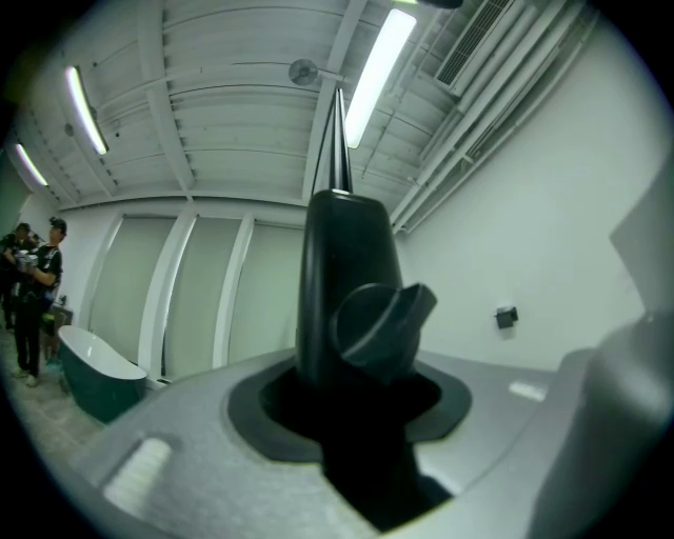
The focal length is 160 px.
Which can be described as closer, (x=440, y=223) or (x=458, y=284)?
(x=458, y=284)

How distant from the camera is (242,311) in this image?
4.653 ft

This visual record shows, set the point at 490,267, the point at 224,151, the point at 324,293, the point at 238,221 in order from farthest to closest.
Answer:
the point at 238,221 > the point at 224,151 > the point at 490,267 > the point at 324,293

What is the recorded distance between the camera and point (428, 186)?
1450 millimetres

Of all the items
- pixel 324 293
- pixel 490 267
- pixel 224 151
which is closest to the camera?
pixel 324 293

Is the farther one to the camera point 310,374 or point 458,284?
point 458,284

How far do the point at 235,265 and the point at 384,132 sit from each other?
1968mm

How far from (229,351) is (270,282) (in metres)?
0.806

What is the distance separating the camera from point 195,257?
1445 mm

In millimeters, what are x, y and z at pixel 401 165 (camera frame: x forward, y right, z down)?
(1540, 665, -1151)

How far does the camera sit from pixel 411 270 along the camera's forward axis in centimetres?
207.1

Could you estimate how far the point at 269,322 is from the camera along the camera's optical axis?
1453 mm

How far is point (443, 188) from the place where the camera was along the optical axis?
154.5 centimetres

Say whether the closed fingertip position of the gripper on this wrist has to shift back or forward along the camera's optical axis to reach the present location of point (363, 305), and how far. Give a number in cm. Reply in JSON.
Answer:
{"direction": "back", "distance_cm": 3.6}

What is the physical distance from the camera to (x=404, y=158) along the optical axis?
145.3 centimetres

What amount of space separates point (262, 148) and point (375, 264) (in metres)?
1.909

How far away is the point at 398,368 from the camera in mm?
73

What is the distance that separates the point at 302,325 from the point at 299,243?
1.952m

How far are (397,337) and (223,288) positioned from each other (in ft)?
5.572

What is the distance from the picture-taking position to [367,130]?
3.928ft

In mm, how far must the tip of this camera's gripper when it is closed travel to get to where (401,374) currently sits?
44

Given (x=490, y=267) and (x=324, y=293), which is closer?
(x=324, y=293)

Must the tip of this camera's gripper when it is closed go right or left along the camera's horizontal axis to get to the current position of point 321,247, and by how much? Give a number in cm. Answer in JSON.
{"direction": "left", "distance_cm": 1.8}

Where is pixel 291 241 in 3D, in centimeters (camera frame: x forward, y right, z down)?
(190.3, -63.4, -33.2)

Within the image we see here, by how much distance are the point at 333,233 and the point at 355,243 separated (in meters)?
0.012

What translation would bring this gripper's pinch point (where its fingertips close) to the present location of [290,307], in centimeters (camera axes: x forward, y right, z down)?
(146.4, -54.8, 35.8)

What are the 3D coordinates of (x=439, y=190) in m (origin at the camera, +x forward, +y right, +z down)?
(1.606, 1.155, -0.933)
